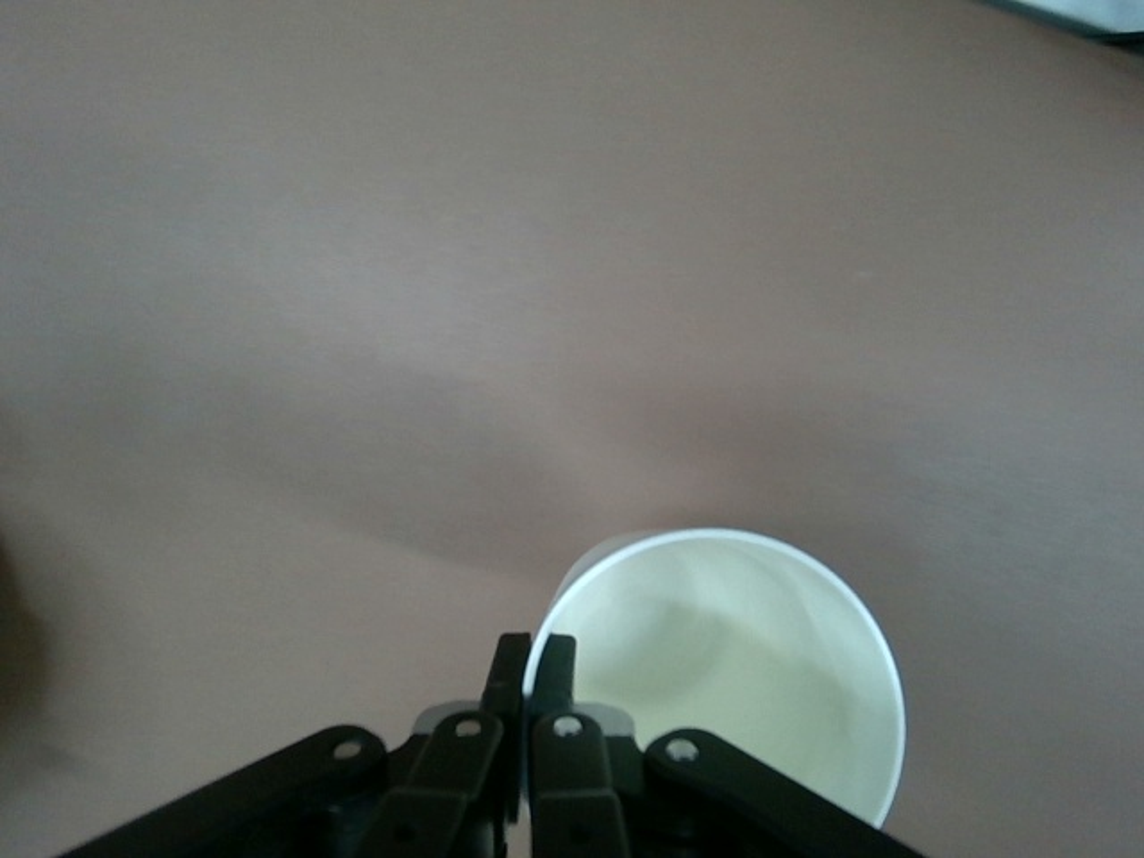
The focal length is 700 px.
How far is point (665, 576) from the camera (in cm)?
21.9
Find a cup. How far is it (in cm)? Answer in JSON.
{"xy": [717, 630], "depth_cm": 21.2}
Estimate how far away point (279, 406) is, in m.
0.31
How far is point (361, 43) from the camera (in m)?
0.29
